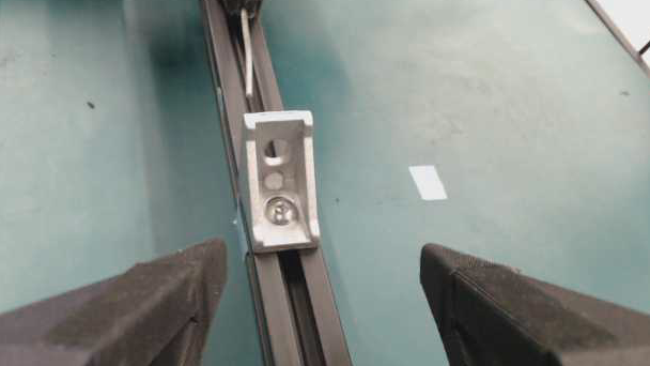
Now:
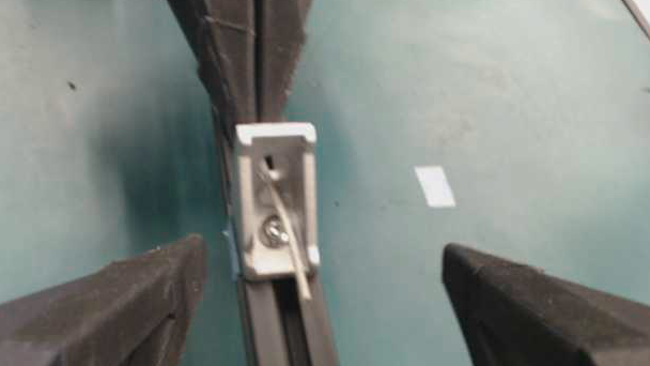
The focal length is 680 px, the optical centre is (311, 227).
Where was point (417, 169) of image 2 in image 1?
[411, 168]
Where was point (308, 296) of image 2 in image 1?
[312, 270]
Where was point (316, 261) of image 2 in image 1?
[318, 234]
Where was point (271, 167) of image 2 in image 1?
[274, 155]
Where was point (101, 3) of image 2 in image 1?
[115, 33]
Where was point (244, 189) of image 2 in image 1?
[250, 171]
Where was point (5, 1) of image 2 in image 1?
[29, 34]
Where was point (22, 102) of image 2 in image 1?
[46, 120]
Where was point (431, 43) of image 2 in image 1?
[420, 59]
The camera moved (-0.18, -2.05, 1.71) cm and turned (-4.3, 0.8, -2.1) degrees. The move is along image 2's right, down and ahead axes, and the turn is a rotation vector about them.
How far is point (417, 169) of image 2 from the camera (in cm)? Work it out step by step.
In image 1: (411, 168)
Lens distortion: small
With the camera's turn undone = (411, 168) rotated by (4.3, -0.8, 2.1) degrees = (405, 120)
Disparity in y = 120 − 169 = -49 px
Pixels from centre = 120 − 227 = -107 px
Depth = (focal length × move down − pixels from centre × move ahead) ÷ disparity = (680 × (-2.05) − (-107) × 1.71) ÷ (-49) = (-1394 − (-182.97)) ÷ (-49) = -1211.03 ÷ (-49) = 24.7 cm
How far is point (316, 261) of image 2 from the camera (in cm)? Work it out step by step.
In image 1: (318, 234)
Lens distortion: small
With the camera's turn undone = (318, 234) rotated by (4.3, -0.8, 2.1) degrees = (309, 183)
Disparity in y = 183 − 261 = -78 px
Pixels from centre = 183 − 227 = -44 px
Depth = (focal length × move down − pixels from centre × move ahead) ÷ disparity = (680 × (-2.05) − (-44) × 1.71) ÷ (-78) = (-1394 − (-75.24)) ÷ (-78) = -1318.76 ÷ (-78) = 16.9 cm
